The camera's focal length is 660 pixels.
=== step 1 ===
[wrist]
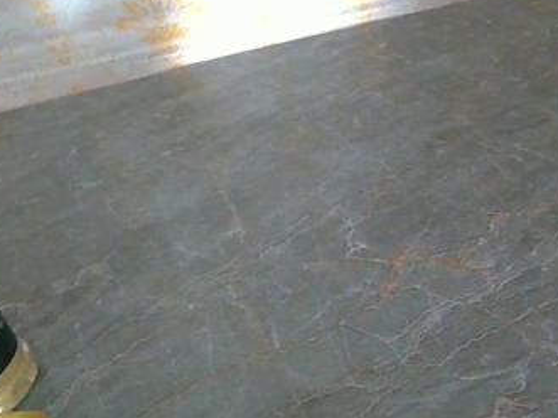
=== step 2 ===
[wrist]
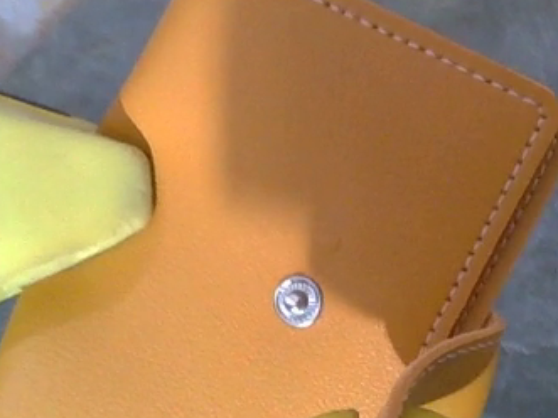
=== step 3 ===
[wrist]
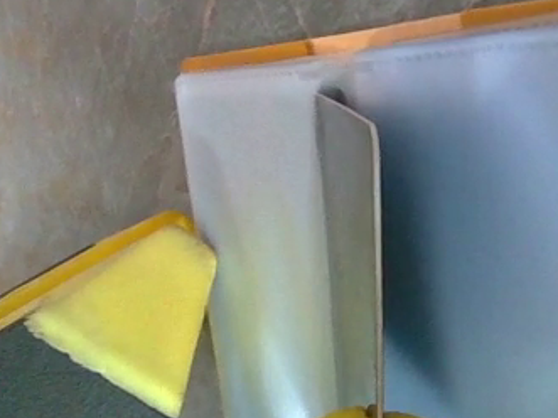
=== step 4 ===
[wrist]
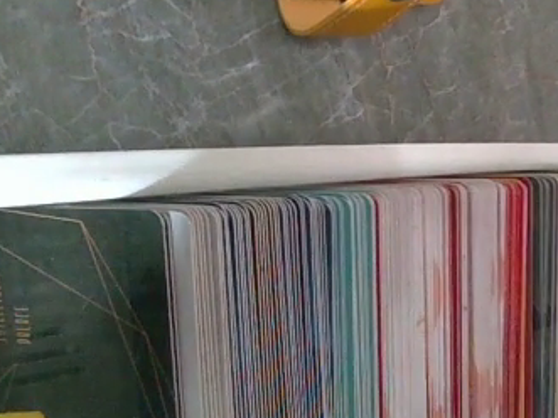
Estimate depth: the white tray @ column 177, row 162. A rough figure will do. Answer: Approx. 5 inches.
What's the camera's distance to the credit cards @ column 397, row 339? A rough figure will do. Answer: Approx. 6 inches.
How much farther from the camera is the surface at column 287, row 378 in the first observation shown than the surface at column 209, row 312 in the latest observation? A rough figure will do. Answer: 4 inches.
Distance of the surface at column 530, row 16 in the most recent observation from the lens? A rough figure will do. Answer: Approx. 10 inches.
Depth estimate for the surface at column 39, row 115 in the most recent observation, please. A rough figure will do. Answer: Approx. 6 inches.
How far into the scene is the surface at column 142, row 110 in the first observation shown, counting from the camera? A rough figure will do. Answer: Approx. 17 inches.
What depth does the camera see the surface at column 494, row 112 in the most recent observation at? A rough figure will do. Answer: Approx. 10 inches.
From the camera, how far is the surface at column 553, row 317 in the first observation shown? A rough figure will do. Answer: Approx. 9 inches.
